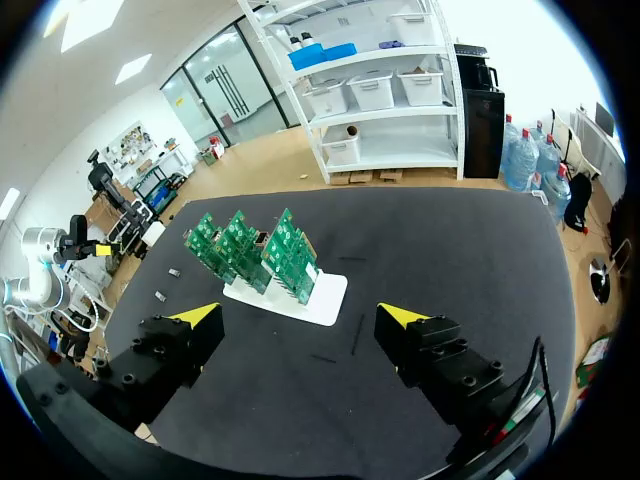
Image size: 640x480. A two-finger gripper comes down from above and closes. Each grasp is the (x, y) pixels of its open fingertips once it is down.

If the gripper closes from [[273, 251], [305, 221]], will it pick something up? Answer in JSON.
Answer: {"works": false, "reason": "finger_hits_object"}

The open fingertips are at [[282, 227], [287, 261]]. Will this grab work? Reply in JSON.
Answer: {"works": false, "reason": "slips"}

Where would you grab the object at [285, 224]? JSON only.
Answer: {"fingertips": [[263, 281], [301, 215]]}

